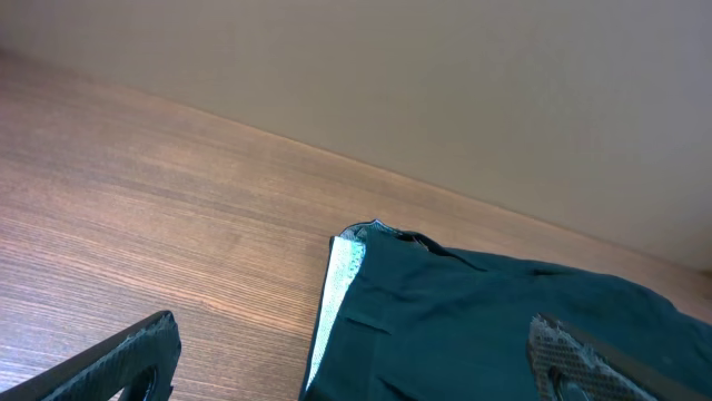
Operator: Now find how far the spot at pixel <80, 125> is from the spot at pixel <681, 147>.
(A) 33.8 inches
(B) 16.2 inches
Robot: A
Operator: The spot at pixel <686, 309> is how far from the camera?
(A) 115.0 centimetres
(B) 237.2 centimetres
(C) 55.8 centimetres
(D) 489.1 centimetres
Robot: C
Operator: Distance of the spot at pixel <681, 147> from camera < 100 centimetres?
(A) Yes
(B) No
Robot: A
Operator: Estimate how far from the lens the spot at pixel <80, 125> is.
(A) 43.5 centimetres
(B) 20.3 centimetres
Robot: A
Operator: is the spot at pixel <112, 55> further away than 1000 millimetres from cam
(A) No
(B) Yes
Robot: A
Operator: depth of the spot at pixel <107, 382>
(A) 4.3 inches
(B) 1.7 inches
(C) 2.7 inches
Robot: C
